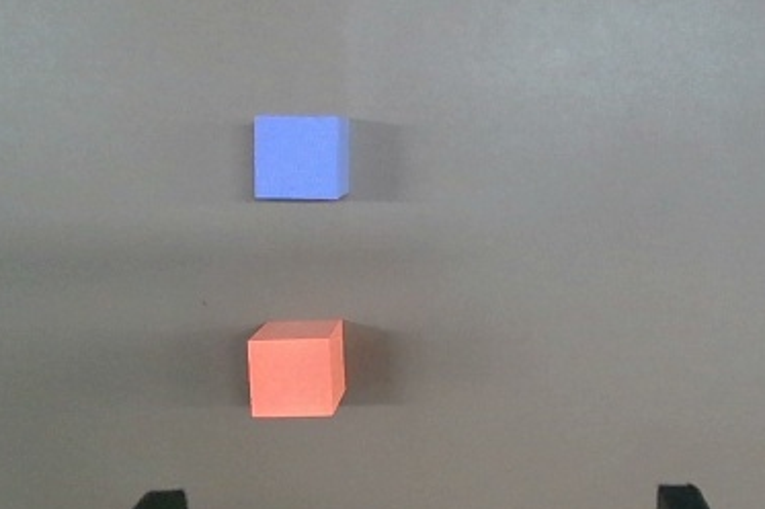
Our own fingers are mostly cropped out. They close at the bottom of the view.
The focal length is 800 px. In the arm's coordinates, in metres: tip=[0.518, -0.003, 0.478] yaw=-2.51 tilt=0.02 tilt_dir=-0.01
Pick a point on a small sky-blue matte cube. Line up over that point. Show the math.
Small sky-blue matte cube: pixel (300, 152)
Where the gripper would land: (469, 226)
Gap right in the picture ≈ -0.119 m
Gap up in the picture ≈ 0.062 m
Picture right, in the arm's axes = (cos(yaw), sin(yaw)) = (cos(-2.51), sin(-2.51)) = (-0.807, -0.590)
Picture up, in the arm's axes = (-sin(yaw), cos(yaw)) = (0.590, -0.807)
Move = gap right × picture right + gap up × picture up = -0.119 × (-0.807, -0.590) + 0.062 × (0.590, -0.807) = (0.133, 0.020) m
Target = tip + move = (0.518, -0.003) + (0.133, 0.020) = (0.651, 0.017) m
Distance to move = √(0.133² + 0.020²) = 0.134 m
Lined up before the move (within 0.02 m)? 0.134 ≥ 0.02, so no
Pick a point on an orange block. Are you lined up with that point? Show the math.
Orange block: pixel (296, 358)
Where the gripper would land: (469, 226)
Gap right in the picture ≈ -0.129 m
Gap up in the picture ≈ -0.090 m
Picture right, in the arm's axes = (cos(yaw), sin(yaw)) = (cos(-2.51), sin(-2.51)) = (-0.807, -0.590)
Picture up, in the arm's axes = (-sin(yaw), cos(yaw)) = (0.590, -0.807)
Move = gap right × picture right + gap up × picture up = -0.129 × (-0.807, -0.590) + (-0.090) × (0.590, -0.807) = (0.051, 0.149) m
Target = tip + move = (0.518, -0.003) + (0.051, 0.149) = (0.569, 0.146) m
Distance to move = √(0.051² + 0.149²) = 0.157 m
Lined up (within 0.02 m)? 0.157 ≥ 0.02, so no
